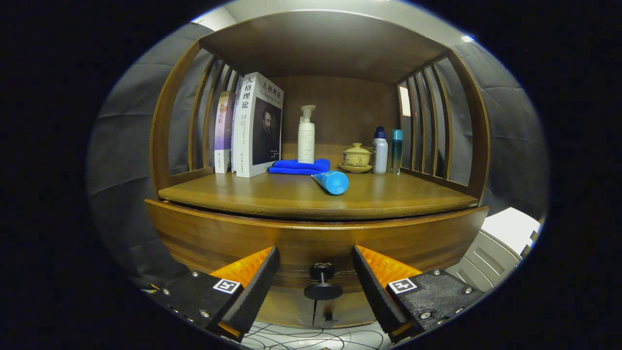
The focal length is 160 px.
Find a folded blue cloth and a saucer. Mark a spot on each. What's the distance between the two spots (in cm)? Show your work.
Folded blue cloth: pixel (297, 166), depth ≈ 35.6 cm
Saucer: pixel (355, 170), depth ≈ 37.7 cm
Difference in the image plane ≈ 13.8 cm
Depth difference = 37.7 - 35.6 = 2.1 cm
Total distance = √(difference in the image plane² + depth difference²) = √(13.8² + 2.1²) = 14.0 cm
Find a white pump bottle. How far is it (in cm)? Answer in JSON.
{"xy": [306, 136], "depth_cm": 37.7}
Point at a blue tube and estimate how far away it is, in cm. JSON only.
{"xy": [332, 182], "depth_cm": 20.9}
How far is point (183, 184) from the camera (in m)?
0.225
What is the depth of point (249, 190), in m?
0.218
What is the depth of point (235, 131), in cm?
28.4
